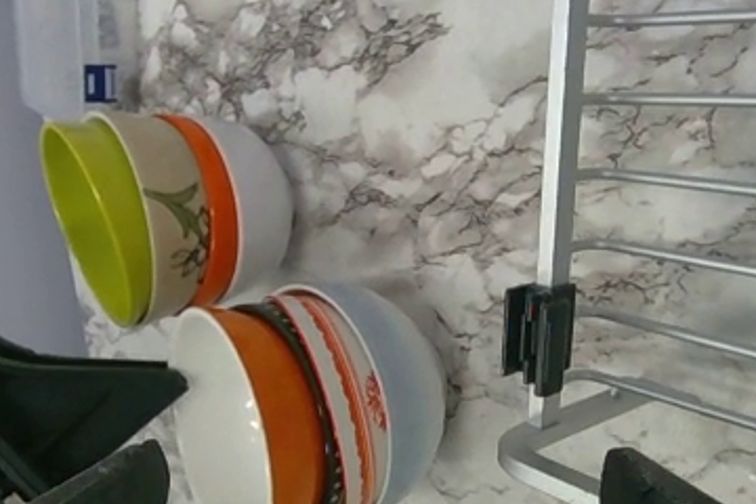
From the camera's perspective, if the gripper moves sideways to knock the black clip aside, is the gripper side farthest from the black clip its right or left?
A. right
B. left
B
If the camera were level and pointing due south, would the lime green bowl located at (85, 166) be toward the east or west?
A. west
B. east
B
Which side of centre, right or left, is the only one the white bowl located at (263, 194) is present in?
A. left
B. right
A
